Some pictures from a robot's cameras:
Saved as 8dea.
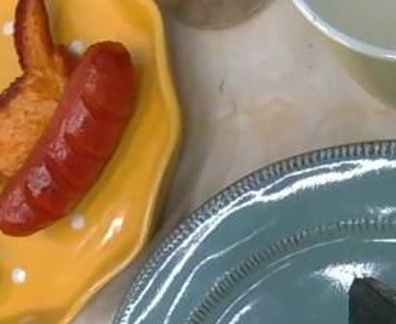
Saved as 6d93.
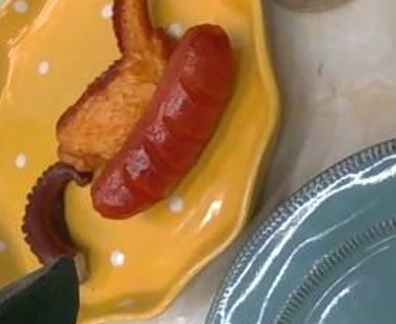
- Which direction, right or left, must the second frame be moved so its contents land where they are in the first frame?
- Left.
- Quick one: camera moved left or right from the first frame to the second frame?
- Left.
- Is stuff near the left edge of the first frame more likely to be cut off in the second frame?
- No.
